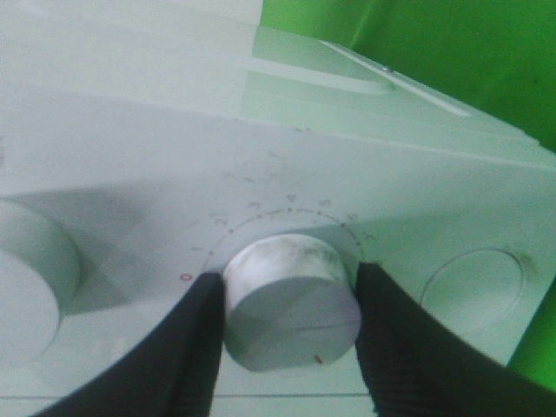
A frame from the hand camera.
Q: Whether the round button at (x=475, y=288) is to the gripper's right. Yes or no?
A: Yes
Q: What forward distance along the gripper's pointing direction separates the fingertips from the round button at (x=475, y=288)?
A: The round button at (x=475, y=288) is 0.4in ahead.
